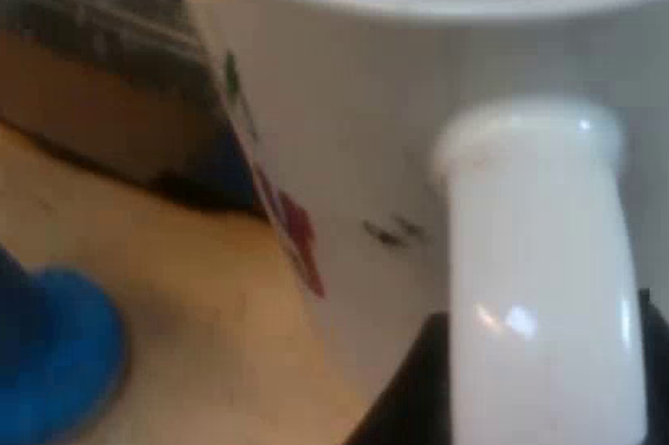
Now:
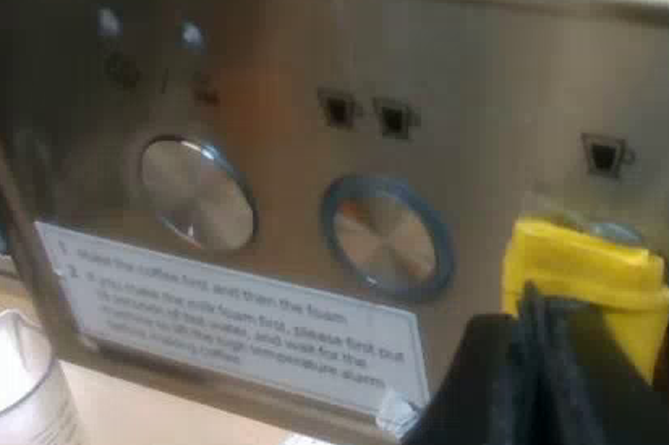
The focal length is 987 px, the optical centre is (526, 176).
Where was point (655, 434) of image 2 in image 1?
on the gripper
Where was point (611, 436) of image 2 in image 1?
on the gripper
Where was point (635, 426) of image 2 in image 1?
on the gripper
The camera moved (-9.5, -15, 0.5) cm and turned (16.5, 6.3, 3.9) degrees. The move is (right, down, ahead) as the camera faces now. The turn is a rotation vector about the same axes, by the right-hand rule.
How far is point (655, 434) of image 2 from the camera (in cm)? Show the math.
Same point in image 1: it moves with the camera, so can't triangulate
Depth by eye ≈ 9.3 cm
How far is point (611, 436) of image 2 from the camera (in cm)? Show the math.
Same point in image 1: it moves with the camera, so can't triangulate
Depth by eye ≈ 9.4 cm
